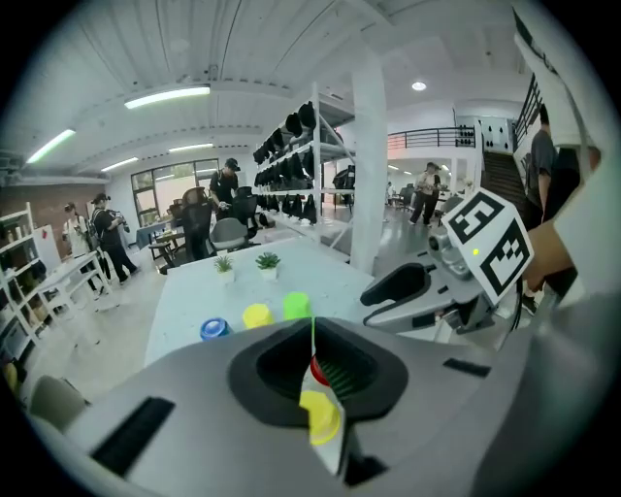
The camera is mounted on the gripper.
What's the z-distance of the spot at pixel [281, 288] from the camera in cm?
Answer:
41.4
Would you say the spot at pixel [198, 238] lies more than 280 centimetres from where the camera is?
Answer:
no
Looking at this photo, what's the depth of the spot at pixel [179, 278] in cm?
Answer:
44.4
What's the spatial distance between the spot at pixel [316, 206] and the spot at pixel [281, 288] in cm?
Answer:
96.4
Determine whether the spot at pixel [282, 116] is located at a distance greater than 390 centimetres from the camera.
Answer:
no
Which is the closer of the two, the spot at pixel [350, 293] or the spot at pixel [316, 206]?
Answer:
spot at pixel [350, 293]
